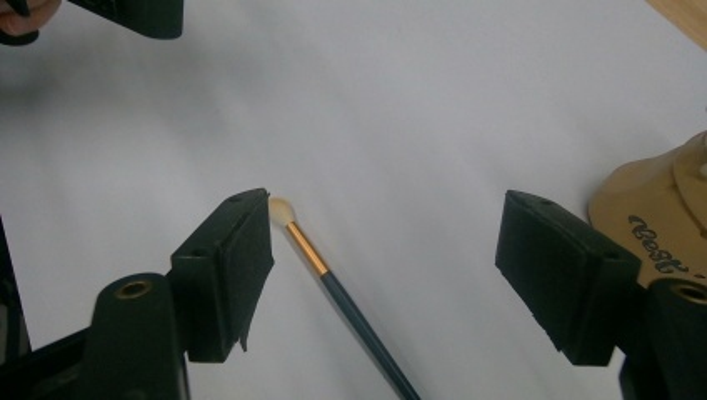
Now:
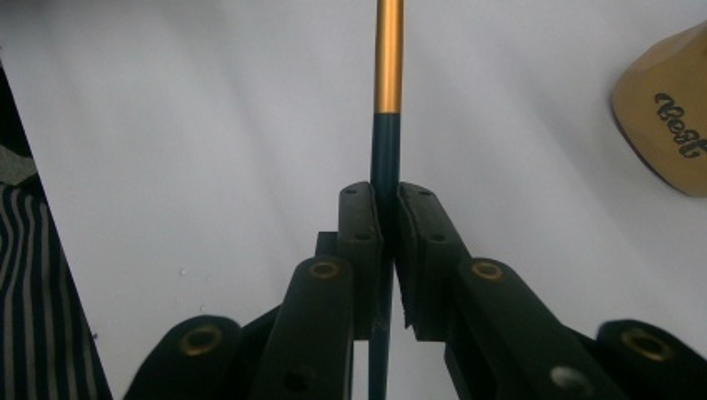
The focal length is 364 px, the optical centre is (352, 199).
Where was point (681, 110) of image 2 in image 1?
[653, 233]
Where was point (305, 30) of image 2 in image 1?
[309, 138]
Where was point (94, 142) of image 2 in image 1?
[83, 246]
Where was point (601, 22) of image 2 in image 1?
[569, 142]
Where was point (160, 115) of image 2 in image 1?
[159, 218]
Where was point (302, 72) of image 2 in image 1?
[306, 178]
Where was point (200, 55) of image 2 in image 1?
[204, 158]
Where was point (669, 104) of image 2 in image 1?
[642, 226]
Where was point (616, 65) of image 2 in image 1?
[586, 180]
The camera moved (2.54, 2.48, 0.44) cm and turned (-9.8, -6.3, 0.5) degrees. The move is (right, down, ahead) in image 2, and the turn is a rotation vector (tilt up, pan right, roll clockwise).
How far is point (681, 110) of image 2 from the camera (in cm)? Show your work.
Match in image 1: (653, 233)
Lens distortion: small
Without the rotation = (653, 233) rotated by (9.8, 6.3, -0.5) degrees = (727, 168)
Disparity in y = 168 - 110 = 58 px
Pixels from centre = 168 - 199 = -31 px
Depth = (focal length × move down - pixels from centre × move ahead) / disparity = (364 × 2.48 - (-31) × 0.44) / 58 = (902.72 - (-13.64)) / 58 = 916.36 / 58 = 15.8 cm
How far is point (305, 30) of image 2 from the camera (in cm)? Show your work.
Match in image 1: (309, 138)
Lens distortion: small
Without the rotation = (309, 138) rotated by (9.8, 6.3, -0.5) degrees = (347, 72)
Disparity in x = 347 - 305 = 42 px
Pixels from centre = 347 - 352 = -5 px
Depth = (focal length × move right - pixels from centre × move ahead) / disparity = (364 × 2.54 - (-5) × 0.44) / 42 = (924.56 - (-2.2)) / 42 = 926.76 / 42 = 22.1 cm
